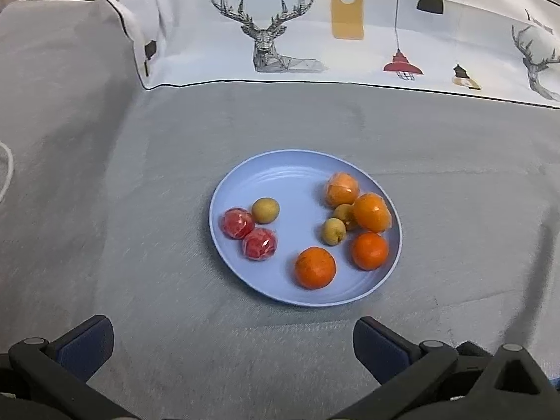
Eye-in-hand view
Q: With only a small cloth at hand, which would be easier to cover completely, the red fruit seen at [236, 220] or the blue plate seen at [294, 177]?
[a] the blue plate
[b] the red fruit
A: b
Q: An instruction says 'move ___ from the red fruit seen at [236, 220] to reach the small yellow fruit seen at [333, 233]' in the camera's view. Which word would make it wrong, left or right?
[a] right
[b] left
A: b
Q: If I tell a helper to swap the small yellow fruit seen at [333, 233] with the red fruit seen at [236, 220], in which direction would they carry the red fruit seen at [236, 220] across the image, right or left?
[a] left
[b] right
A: b
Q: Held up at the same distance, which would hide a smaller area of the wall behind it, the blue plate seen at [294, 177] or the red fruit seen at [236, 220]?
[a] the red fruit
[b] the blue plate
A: a
